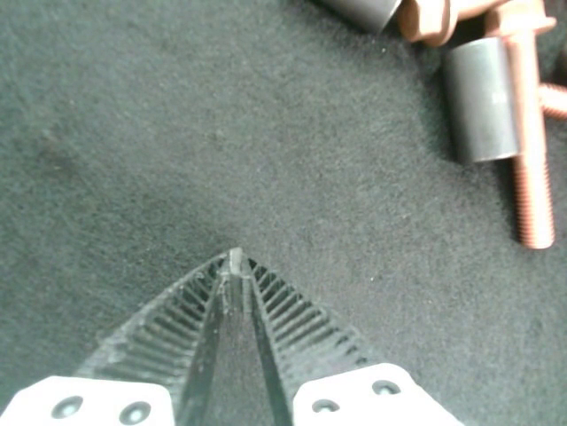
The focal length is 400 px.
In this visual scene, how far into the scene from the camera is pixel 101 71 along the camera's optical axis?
125mm

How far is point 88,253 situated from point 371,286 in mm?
90

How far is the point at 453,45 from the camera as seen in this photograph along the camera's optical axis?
0.416 ft

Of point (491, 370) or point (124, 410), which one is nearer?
point (124, 410)

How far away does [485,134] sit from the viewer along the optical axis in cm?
11.6

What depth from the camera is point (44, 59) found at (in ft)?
0.410

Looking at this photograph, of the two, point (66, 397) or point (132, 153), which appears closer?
point (66, 397)

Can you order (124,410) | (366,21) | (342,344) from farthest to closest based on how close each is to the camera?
(366,21) → (342,344) → (124,410)

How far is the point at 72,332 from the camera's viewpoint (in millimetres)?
127

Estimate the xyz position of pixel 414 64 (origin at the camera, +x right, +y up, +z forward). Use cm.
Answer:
(4.1, 4.6, 12.7)

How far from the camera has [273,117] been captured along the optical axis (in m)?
0.126

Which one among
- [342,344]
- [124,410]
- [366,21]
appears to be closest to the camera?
[124,410]

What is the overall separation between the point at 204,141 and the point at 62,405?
80 millimetres

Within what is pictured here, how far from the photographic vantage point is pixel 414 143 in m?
0.127

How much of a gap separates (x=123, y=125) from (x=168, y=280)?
50 mm

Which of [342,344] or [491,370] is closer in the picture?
[342,344]

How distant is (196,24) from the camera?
125 mm

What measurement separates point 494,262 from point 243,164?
0.086 metres

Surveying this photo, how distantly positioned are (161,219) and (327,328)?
0.063m

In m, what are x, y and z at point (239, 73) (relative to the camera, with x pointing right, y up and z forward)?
(-0.014, 0.044, 0.126)

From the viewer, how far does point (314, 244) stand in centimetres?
12.7

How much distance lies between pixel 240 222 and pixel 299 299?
0.034 metres

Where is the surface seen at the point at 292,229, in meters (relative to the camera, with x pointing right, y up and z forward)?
(0.003, -0.006, 0.127)
